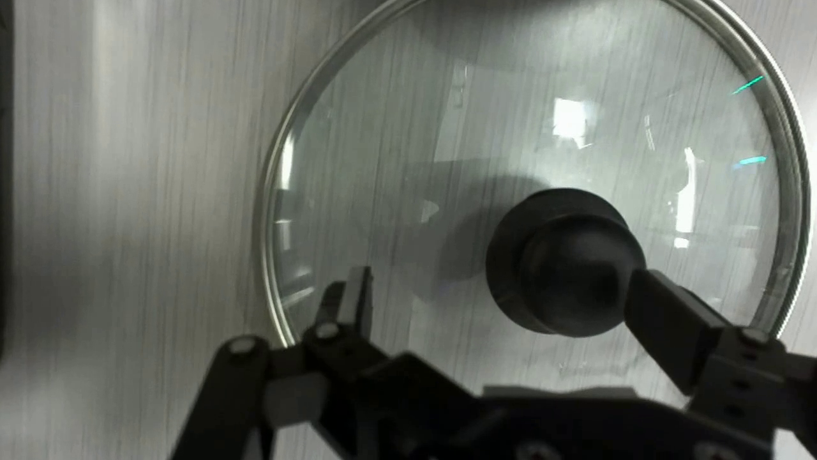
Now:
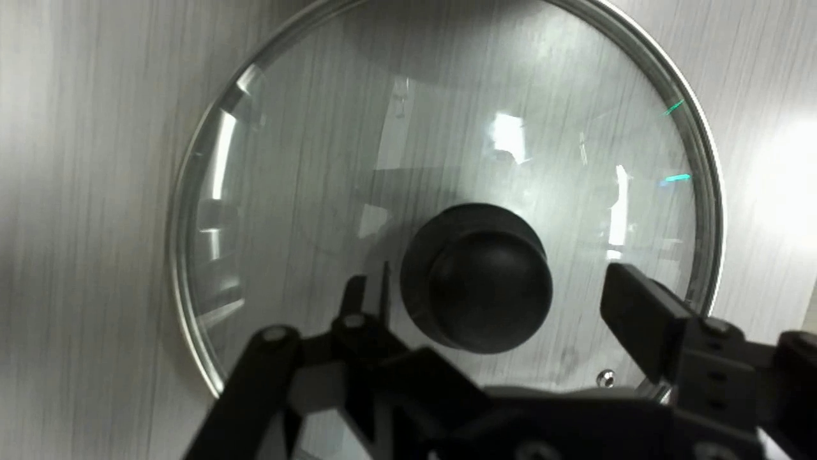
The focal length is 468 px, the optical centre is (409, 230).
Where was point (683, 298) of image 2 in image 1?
[761, 281]
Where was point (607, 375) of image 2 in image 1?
hidden
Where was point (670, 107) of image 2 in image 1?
[748, 83]
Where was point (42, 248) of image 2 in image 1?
[138, 239]
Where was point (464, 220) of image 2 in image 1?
[553, 205]
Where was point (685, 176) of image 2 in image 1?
[761, 158]
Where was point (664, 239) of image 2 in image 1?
[739, 226]
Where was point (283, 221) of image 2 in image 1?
[364, 210]
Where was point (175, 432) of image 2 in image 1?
hidden
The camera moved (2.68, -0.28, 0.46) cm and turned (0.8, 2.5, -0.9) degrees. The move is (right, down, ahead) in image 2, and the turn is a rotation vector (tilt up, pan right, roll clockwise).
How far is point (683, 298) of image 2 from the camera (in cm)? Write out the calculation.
Same point in image 1: (761, 281)
Lens distortion: small
Without the rotation = (761, 281) rotated by (-0.8, -2.5, 0.9) degrees = (730, 291)
Disparity in x = 730 - 683 = 47 px
Pixels from centre = 730 - 409 = 321 px
Depth = (focal length * move right - pixels from centre * move ahead) / disparity = (468 * 2.68 - 321 * 0.46) / 47 = (1254.24 - 147.66) / 47 = 1106.58 / 47 = 23.5 cm
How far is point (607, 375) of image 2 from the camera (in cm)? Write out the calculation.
Same point in image 1: hidden, so can't triangulate
Estimated depth ≈ 24.3 cm
